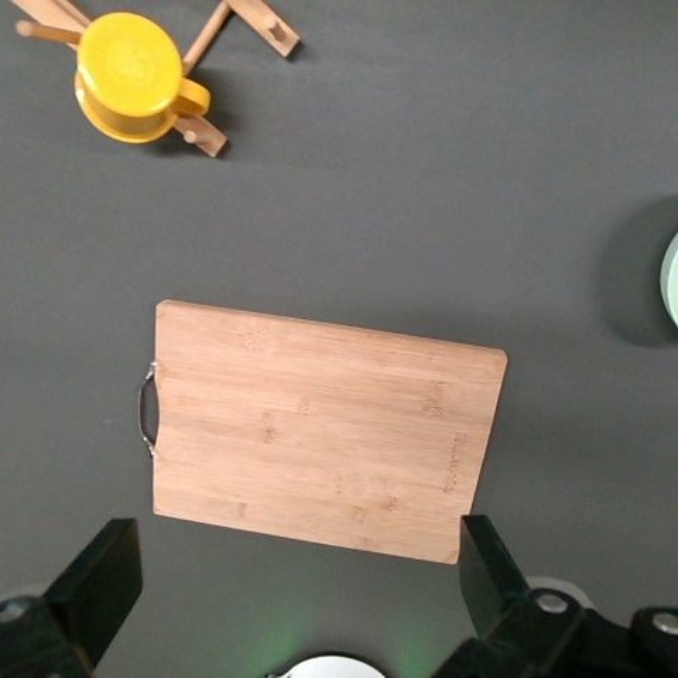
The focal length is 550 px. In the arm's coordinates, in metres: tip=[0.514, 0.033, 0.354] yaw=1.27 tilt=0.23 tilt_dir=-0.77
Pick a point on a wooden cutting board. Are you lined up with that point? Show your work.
Wooden cutting board: at (311, 431)
Spot straight below the gripper: (364, 300)
Gap right in the image ≈ -0.052 m
Gap up in the image ≈ -0.130 m
Image right, in the arm's axes = (cos(yaw), sin(yaw)) = (cos(1.27), sin(1.27)) = (0.296, 0.955)
Image up, in the arm's axes = (-sin(yaw), cos(yaw)) = (-0.955, 0.296)
Move = gap right × image right + gap up × image up = -0.052 × (0.296, 0.955) + (-0.130) × (-0.955, 0.296) = (0.109, -0.088) m
Target = tip + move = (0.514, 0.033) + (0.109, -0.088) = (0.623, -0.055) m
Length of the move = √(0.109² + (-0.088)²) = 0.140 m
Lined up (within 0.02 m)? 0.140 ≥ 0.02, so no
